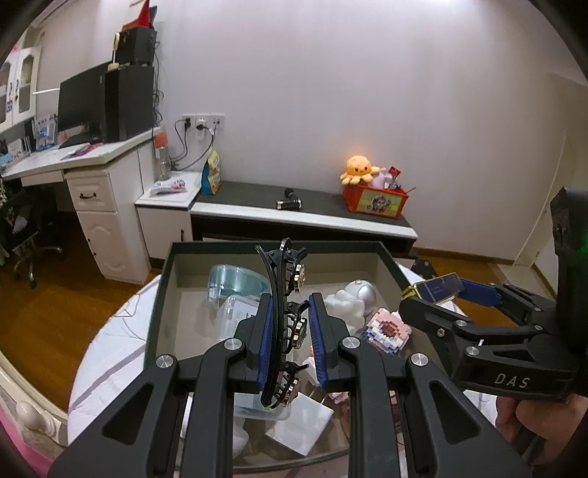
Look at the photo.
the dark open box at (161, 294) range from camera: 19.0 cm.
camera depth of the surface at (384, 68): 87.6 cm.
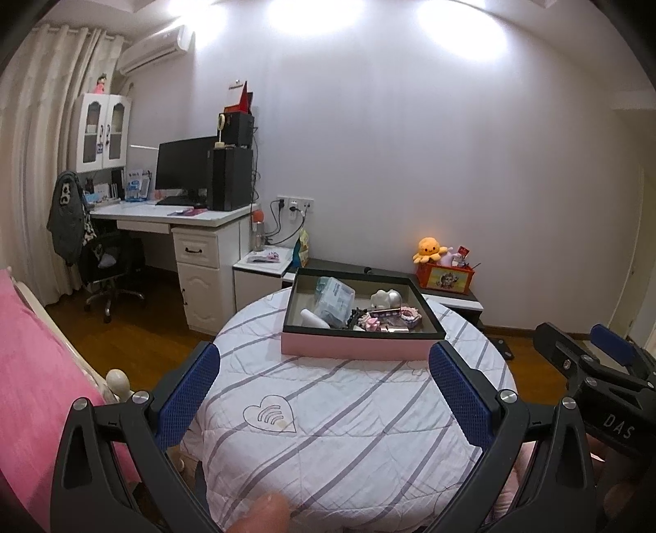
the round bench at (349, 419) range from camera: 28.5 cm.
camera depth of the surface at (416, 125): 127.8 cm.
